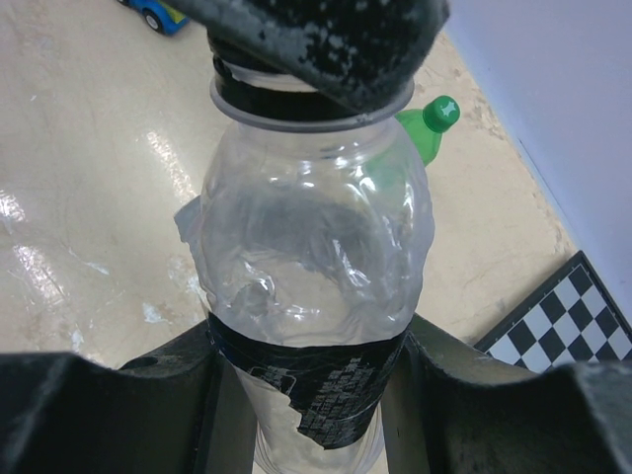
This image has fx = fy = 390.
<question>Determine whether the point at (x=102, y=336) is positioned at a distance of less than 20 centimeters from the camera.
A. No
B. Yes</question>
<answer>A</answer>
<question>The point at (x=136, y=322) from the point at (x=436, y=99), distance?
A. 10.6 centimeters
B. 36.7 centimeters
C. 19.7 centimeters
D. 5.7 centimeters</question>
<answer>B</answer>
<question>Tell me how far into the scene the point at (x=112, y=252) sits, measured from the camera.
A. 39.6 centimeters
B. 21.0 centimeters
C. 74.4 centimeters</question>
<answer>A</answer>
<question>Camera-to-point at (x=436, y=99) range?
A. 69.8 centimeters
B. 133.0 centimeters
C. 36.6 centimeters</question>
<answer>C</answer>
<question>What's the depth of the point at (x=193, y=413) in this frame?
A. 6.1 centimeters
B. 3.6 centimeters</question>
<answer>A</answer>
